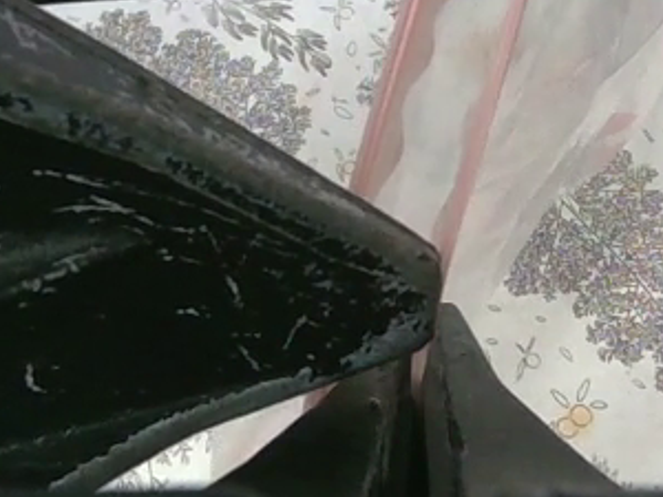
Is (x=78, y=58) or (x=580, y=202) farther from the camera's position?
(x=580, y=202)

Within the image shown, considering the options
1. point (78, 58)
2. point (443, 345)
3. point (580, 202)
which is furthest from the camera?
point (580, 202)

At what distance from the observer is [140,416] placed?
95mm

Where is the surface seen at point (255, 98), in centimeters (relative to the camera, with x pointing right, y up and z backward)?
(-3.8, 7.9, -50.0)

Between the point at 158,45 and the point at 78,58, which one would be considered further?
the point at 158,45

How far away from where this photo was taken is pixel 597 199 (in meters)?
0.44

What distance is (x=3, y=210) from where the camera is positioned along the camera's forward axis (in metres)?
0.08

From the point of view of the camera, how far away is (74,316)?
0.276 ft

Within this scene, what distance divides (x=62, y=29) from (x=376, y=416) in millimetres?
47

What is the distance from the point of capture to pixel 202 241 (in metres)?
0.08

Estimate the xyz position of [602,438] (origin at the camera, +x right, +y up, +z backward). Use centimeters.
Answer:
(11.4, -8.0, -39.7)

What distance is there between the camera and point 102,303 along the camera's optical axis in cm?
8.4

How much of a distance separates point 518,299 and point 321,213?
0.35 meters

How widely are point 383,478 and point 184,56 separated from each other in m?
0.46

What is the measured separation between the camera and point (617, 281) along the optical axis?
42.2cm

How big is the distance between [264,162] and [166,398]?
2.7 cm

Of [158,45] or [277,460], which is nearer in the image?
[277,460]

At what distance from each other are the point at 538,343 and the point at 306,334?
337mm

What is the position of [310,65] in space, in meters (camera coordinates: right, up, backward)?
(-0.010, 0.097, -0.501)

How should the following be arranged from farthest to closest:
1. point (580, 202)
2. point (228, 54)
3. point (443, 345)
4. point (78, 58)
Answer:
point (228, 54) → point (580, 202) → point (443, 345) → point (78, 58)

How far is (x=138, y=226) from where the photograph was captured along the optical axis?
81mm

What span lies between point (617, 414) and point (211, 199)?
35.3 cm

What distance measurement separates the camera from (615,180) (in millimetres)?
441
